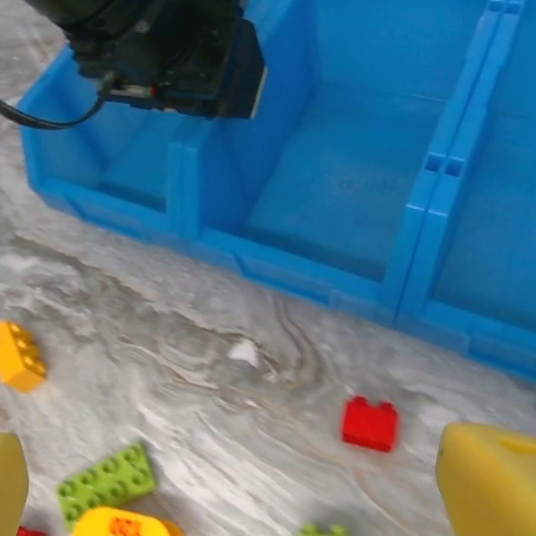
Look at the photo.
Question: To tow the lime green brick located at 122,477 toward the nearer side edge of the picture, do you pull it right?
Answer: no

Question: Sweeping a vertical line from the image's left edge toward its right, would it reach the red lego brick located at 371,427 before the lime green brick located at 122,477?
Answer: no

Question: If the robot was trying to centre the blue bin located at 428,178, did its aim overshoot to the right?
Answer: no

Question: Suppose a robot must pull the blue bin located at 428,178, not push it, so it lines up with the image centre. Which side of the blue bin located at 428,178 should the gripper hold, right or left?
Answer: left

